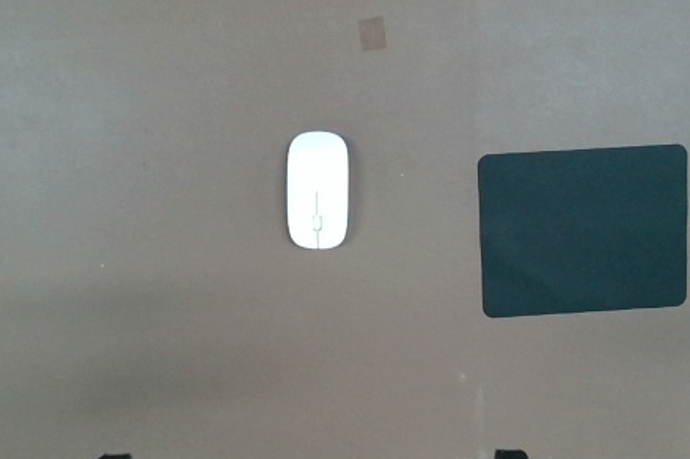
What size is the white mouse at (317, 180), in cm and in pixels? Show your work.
Physical size ≈ 11.3 cm
Endpoints: (317, 131), (317, 249)
Size in the image = 249 - 131 = 118 px
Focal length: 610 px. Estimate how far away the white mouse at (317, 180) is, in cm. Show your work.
Distance = focal length * physical size / size in the image = 610 * 11.3 / 118 = 58.4 cm
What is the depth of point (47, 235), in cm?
59.7
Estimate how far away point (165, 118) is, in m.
0.582
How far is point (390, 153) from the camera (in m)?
0.589
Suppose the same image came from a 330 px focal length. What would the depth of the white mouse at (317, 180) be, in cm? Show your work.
Distance = focal length * physical size / size in the image = 330 * 11.3 / 118 = 31.6 cm
